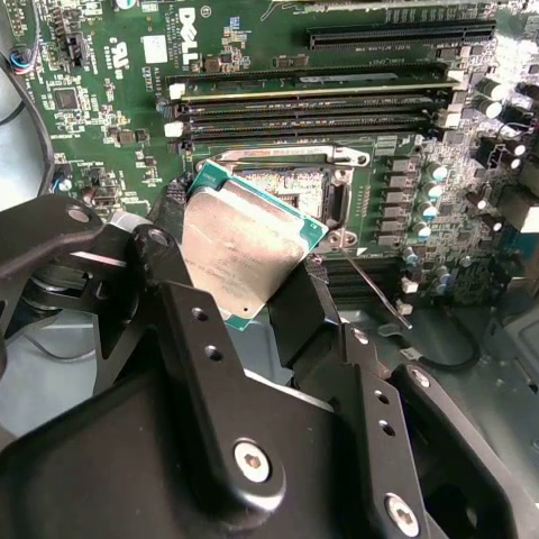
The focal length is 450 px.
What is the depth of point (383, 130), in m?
0.25
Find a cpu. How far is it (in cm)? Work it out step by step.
Pixel: (236, 254)
Endpoints: (186, 193), (283, 279)
Size in the image = sqrt((283 - 186)^2 + (279 - 193)^2) = 130 px
Real size: about 4.3 cm
Distance = focal length * real size / size in the image = 450 * 4.3 / 130 = 14.9 cm
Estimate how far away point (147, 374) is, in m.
0.08
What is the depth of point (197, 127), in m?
0.25
